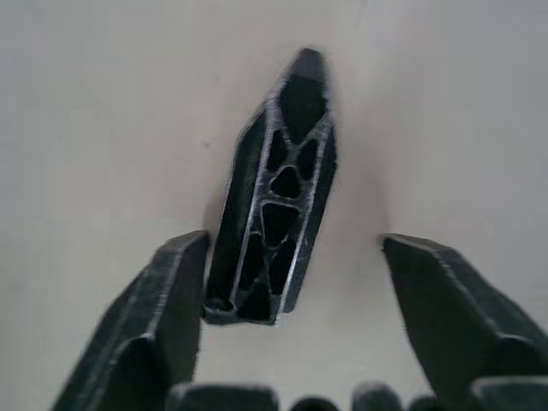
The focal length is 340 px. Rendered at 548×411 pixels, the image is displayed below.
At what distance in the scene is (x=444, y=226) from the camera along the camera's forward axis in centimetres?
10.3

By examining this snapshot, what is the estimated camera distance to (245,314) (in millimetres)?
94

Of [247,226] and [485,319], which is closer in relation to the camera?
[485,319]

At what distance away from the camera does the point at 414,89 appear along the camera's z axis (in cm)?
9.5

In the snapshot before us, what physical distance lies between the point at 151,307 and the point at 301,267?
0.043 m

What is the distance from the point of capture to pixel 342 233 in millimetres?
103

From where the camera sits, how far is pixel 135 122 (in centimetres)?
9.5

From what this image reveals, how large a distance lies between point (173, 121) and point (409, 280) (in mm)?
79

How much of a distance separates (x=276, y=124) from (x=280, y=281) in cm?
4.2

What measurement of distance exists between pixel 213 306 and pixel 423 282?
0.057 m

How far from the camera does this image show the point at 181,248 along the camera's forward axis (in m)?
0.082

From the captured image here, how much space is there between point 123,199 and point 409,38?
0.095 metres

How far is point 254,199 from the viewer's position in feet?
0.289

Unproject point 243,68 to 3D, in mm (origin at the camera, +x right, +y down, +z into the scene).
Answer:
(-9, -37, 90)

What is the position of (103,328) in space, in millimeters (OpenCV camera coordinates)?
(-32, 22, 61)

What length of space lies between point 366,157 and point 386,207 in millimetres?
17

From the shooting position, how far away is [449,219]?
0.336 ft

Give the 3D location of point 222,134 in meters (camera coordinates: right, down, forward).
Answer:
(-0.015, -0.020, 0.095)

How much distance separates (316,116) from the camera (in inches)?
3.31

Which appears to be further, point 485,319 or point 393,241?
point 393,241
